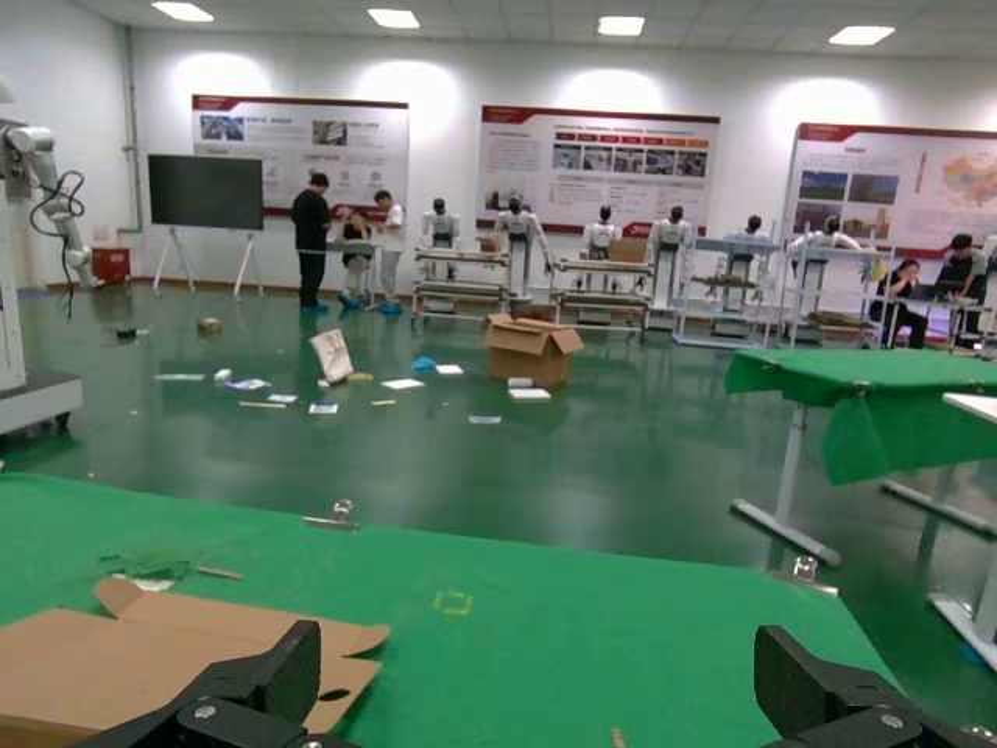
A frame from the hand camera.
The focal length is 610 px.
[request] Tell me the width of the box at (535, 349) in the real world. Give it in metres. Just the number.
[reply] 0.41
[request] Measure longest side of the box at (535, 349). Give it in metres. Just the number.
[reply] 0.64
[request] i need the depth for the box at (535, 349)
Give it in metres. Just the number.
[reply] 4.36
